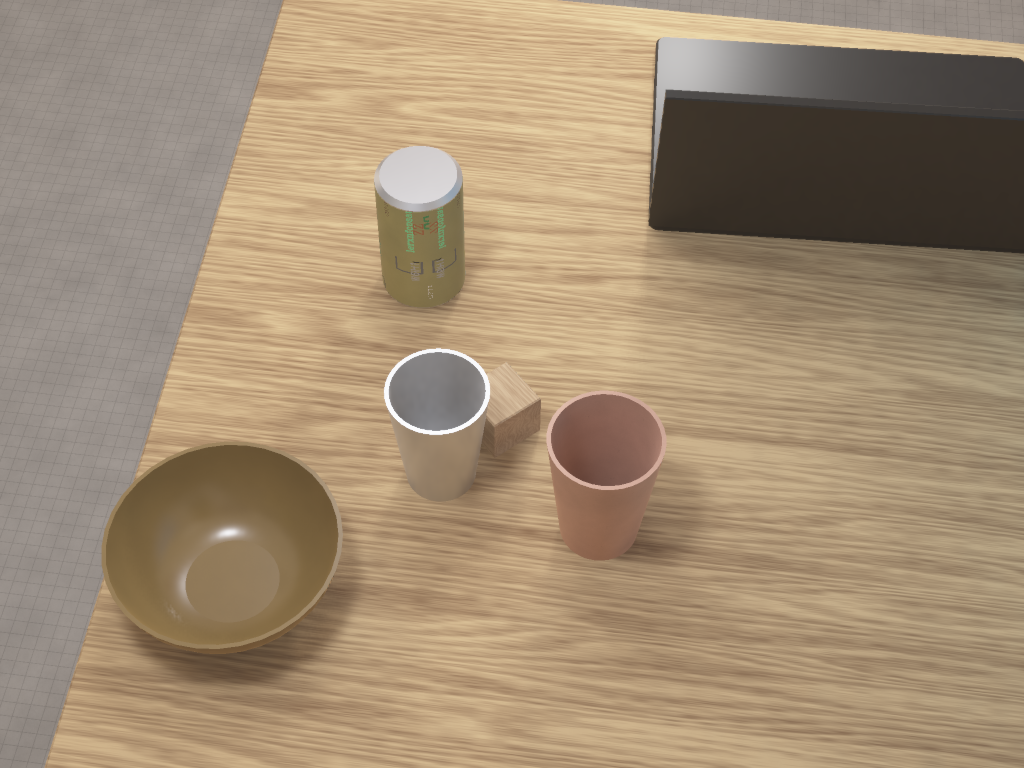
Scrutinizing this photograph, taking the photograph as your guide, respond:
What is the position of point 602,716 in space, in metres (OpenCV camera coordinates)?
(0.061, 0.223, 1.151)

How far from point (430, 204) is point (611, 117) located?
28.2cm

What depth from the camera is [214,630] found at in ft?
3.873

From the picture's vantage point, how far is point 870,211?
1344mm

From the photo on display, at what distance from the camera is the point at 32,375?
2.106m

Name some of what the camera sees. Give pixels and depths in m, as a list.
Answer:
- cube (509, 411): 1.245 m

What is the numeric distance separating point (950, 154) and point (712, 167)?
0.572ft

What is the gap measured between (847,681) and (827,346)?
286 millimetres

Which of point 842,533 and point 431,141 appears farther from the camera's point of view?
point 431,141

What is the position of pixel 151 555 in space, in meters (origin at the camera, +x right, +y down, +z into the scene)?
(-0.252, 0.120, 1.201)

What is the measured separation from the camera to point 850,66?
59.07 inches

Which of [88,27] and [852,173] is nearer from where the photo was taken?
[852,173]

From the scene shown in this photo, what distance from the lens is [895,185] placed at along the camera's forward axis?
4.270ft

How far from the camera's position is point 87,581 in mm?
1938

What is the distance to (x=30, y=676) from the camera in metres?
1.868

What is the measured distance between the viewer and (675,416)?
4.249 feet

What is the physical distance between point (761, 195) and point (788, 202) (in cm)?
2.4

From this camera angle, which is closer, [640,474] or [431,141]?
[640,474]
